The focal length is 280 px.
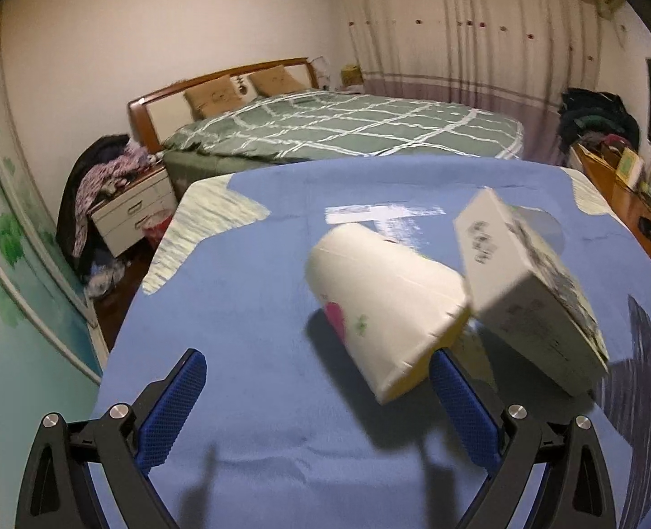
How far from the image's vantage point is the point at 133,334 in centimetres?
17.2

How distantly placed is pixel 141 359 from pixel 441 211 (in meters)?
0.283

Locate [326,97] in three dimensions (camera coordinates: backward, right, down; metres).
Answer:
(-2.195, 0.024, -1.508)

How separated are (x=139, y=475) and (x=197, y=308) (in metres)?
0.160

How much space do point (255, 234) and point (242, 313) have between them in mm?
92

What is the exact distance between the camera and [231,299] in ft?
0.628

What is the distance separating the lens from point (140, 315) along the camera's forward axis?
0.614ft

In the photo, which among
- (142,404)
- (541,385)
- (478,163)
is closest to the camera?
(142,404)

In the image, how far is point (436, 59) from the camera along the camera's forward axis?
212.1 cm

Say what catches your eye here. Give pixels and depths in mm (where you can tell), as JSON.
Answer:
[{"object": "bed", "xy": [339, 123], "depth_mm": 1339}, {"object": "white paper cup", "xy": [384, 313], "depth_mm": 114}, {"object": "tilted white printed box", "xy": [529, 286]}, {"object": "blue cloth-covered table", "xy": [249, 295], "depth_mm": 192}, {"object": "nightstand", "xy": [131, 209], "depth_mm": 1419}]

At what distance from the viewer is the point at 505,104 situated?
6.350ft

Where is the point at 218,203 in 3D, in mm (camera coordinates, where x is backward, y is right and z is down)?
(-288, -118, -69)

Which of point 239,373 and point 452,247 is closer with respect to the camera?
point 239,373

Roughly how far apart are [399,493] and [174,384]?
10.5 centimetres

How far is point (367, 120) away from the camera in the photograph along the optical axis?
1.347m

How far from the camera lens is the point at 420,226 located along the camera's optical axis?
0.233m

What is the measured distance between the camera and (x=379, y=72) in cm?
259.8

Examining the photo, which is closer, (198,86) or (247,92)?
(198,86)
